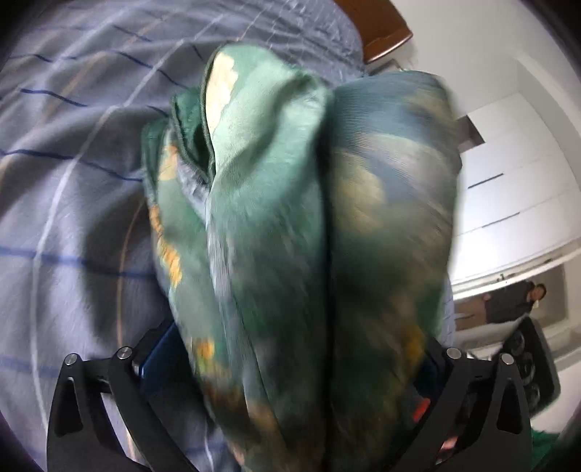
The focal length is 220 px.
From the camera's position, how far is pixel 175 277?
0.298 feet

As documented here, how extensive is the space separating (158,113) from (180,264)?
0.104 meters

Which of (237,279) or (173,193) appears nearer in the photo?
(237,279)

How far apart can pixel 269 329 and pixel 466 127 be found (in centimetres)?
329.5

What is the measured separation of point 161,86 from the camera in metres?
0.115

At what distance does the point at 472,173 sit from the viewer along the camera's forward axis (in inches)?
70.89

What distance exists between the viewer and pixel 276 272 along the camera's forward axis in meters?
0.078

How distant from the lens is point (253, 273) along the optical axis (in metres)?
0.076

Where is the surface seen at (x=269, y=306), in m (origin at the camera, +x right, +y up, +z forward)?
(-0.007, -0.023, 0.077)

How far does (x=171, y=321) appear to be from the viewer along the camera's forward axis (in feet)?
0.298

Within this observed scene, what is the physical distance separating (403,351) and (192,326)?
8.9 centimetres

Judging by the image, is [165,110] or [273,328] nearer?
[273,328]

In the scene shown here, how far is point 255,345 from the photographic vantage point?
0.245ft

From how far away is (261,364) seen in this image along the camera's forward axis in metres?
0.074

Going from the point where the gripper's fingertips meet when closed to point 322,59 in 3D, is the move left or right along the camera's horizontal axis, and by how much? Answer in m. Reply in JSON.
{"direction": "right", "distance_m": 0.102}

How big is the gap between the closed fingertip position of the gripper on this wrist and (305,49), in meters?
0.614

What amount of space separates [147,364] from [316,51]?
2.558ft

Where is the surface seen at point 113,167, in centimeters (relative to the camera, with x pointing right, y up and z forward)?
(-9.4, 4.0, 8.8)

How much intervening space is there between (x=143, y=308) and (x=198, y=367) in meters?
0.039

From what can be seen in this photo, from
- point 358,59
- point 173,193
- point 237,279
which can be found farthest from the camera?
point 358,59

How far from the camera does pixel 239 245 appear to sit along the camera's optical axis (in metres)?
0.076

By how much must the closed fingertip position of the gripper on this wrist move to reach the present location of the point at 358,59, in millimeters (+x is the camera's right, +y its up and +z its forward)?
(448, 1208, 908)

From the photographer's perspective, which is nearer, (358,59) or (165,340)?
(165,340)

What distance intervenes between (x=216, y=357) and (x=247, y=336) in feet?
0.072

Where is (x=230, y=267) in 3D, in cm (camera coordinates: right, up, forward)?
(-2.0, -0.9, 7.6)

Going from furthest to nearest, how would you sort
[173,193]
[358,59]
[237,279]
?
[358,59], [173,193], [237,279]

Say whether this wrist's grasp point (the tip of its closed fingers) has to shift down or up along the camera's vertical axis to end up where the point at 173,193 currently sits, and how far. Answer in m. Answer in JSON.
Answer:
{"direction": "up", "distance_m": 0.059}
